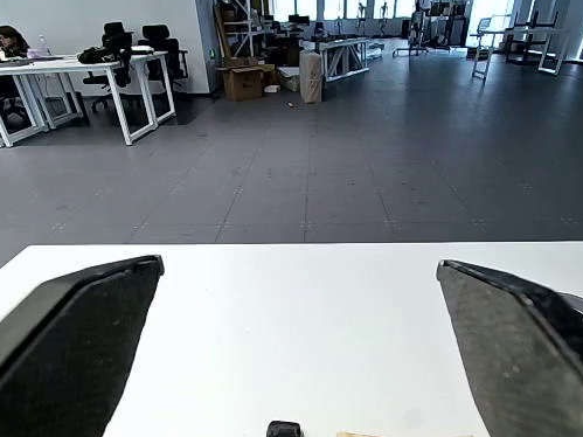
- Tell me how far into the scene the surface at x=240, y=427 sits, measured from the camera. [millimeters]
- It's 268 mm away.
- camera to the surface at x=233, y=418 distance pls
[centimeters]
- Roughly 27.4 cm.
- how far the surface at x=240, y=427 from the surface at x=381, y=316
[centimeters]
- Best guess: 17.9 cm.
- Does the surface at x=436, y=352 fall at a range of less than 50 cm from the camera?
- yes
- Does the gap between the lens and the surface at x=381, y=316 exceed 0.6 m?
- no
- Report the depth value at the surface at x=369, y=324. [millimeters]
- It's roughly 357 mm from the lens.
